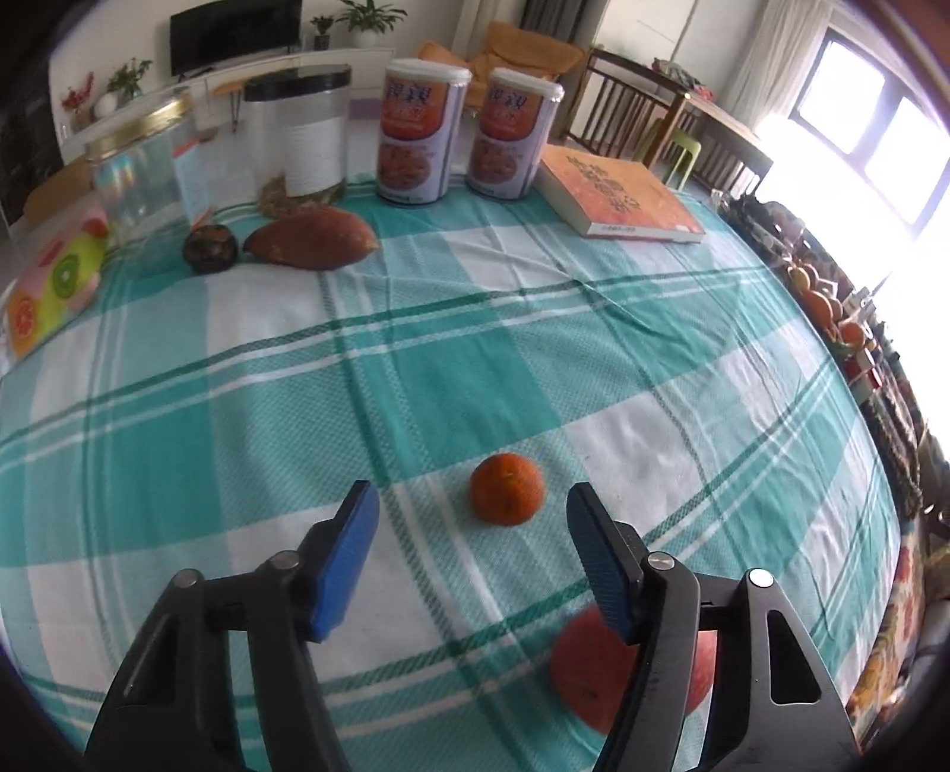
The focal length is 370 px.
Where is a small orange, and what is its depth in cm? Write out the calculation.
Position in the image: (507, 489)
Edges: (469, 489), (546, 489)
Size in pixels = 546 - 469 = 77 px
Physical size: about 3.3 cm
Depth = focal length * physical size / size in pixels = 370 * 3.3 / 77 = 15.9 cm
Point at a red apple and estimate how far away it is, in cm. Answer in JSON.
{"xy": [585, 677], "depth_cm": 9.4}
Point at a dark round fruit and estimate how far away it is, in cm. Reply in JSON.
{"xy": [209, 250], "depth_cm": 18.7}
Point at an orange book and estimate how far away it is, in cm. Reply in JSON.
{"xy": [621, 196], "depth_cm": 32.1}
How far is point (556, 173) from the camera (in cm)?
30.4
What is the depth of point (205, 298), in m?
0.188
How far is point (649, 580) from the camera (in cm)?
6.8
